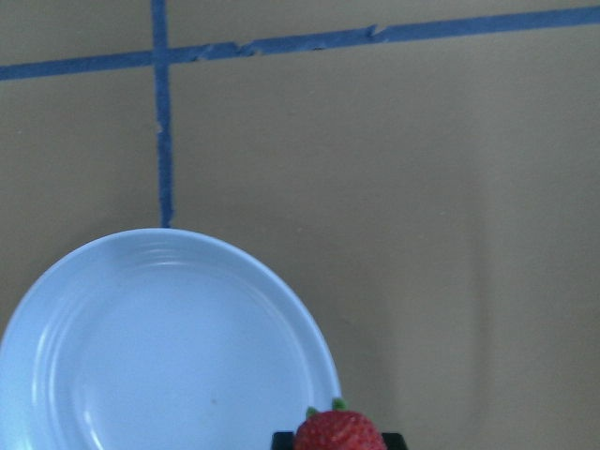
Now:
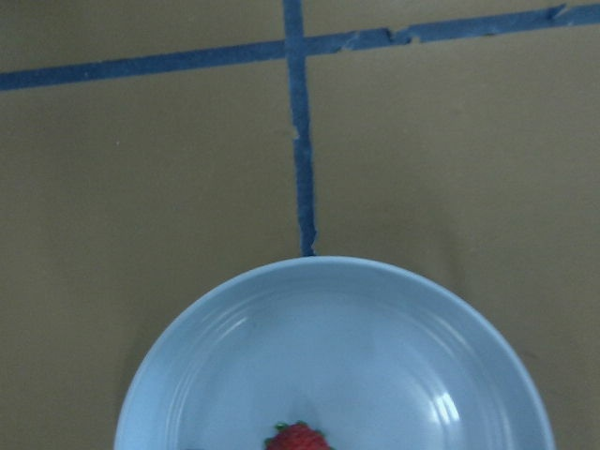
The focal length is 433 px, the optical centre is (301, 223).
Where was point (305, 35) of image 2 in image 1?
[168, 46]
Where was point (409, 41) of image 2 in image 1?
[252, 53]
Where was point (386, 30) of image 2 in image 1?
[234, 44]
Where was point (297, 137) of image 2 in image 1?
[160, 131]
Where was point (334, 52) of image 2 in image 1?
[192, 61]
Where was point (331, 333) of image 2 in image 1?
[179, 293]
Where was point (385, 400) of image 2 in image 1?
[221, 350]
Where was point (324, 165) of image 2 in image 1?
[181, 155]
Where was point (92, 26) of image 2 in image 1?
[1, 36]
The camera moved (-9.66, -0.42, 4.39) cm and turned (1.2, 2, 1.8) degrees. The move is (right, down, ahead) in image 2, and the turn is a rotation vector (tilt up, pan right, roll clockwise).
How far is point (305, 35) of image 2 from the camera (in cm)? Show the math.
Same point in image 1: (168, 46)
Lens distortion: small
Corrected for the turn = (168, 46) rotated by (-1.2, -2, -1.8) degrees = (147, 59)
Disparity in x = 147 - 305 = -158 px
Pixels from centre = 147 - 301 = -154 px
Depth = (focal length * move right - pixels from centre * move ahead) / disparity = (433 * (-9.66) - (-154) * 4.39) / (-158) = (-4182.78 - (-676.06)) / (-158) = -3506.72 / (-158) = 22.2 cm
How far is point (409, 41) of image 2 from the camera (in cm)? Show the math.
Same point in image 1: (252, 53)
Lens distortion: small
Corrected for the turn = (252, 53) rotated by (-1.2, -2, -1.8) degrees = (232, 64)
Disparity in x = 232 - 409 = -177 px
Pixels from centre = 232 - 301 = -69 px
Depth = (focal length * move right - pixels from centre * move ahead) / disparity = (433 * (-9.66) - (-69) * 4.39) / (-177) = (-4182.78 - (-302.91)) / (-177) = -3879.87 / (-177) = 21.9 cm
